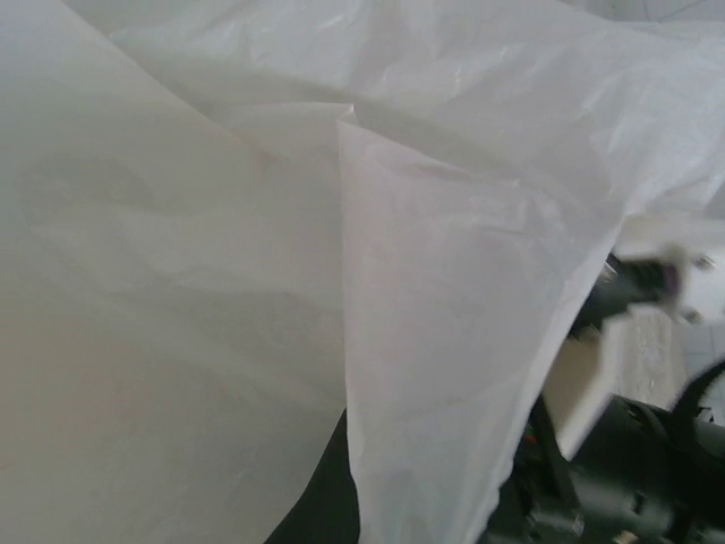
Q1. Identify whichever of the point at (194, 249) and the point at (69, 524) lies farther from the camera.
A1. The point at (194, 249)

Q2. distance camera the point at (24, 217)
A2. 7.1in

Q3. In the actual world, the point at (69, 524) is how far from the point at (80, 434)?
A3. 1.3in

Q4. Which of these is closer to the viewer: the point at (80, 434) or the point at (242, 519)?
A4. The point at (80, 434)

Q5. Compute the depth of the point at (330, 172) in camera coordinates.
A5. 10.0in

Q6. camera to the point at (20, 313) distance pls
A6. 6.7in

